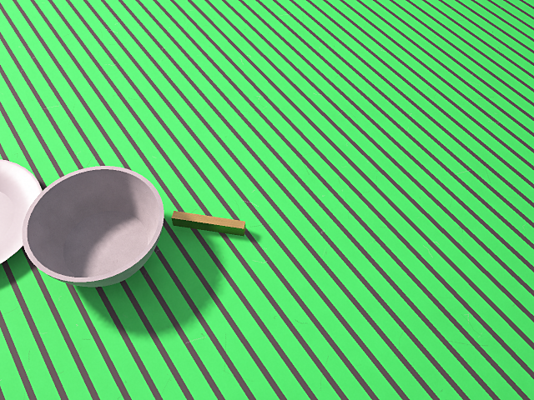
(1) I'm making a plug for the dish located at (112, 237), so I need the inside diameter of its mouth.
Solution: ~0.119 m
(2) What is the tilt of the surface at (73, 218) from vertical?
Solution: ~27 degrees
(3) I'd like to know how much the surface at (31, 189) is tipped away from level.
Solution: ~16 degrees
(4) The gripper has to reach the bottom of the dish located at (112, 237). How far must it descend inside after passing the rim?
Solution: ~0.047 m
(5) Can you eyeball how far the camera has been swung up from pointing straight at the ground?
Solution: ~35 degrees
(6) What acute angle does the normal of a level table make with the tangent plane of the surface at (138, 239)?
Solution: ~90 degrees
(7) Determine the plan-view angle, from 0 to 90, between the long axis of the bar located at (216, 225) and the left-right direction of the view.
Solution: ~9 degrees
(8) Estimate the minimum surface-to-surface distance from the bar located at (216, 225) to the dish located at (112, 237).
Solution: ~0.015 m
